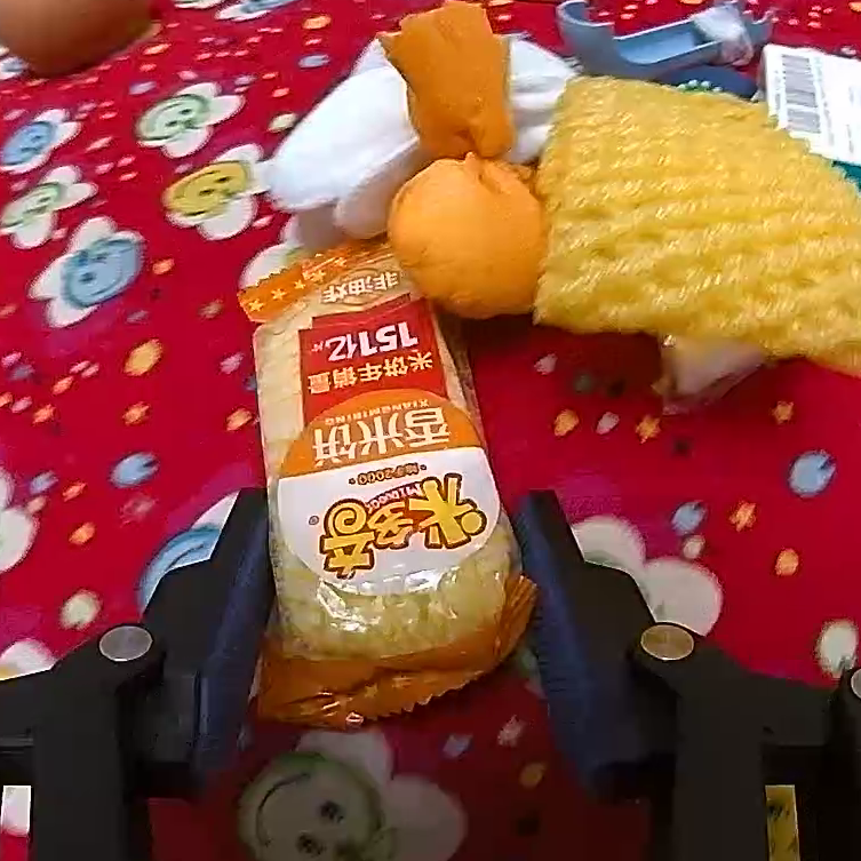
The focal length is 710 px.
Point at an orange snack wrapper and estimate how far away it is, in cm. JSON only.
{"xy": [404, 589], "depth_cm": 9.9}
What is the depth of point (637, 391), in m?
0.14
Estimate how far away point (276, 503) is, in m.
0.11
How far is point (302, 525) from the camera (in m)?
0.11
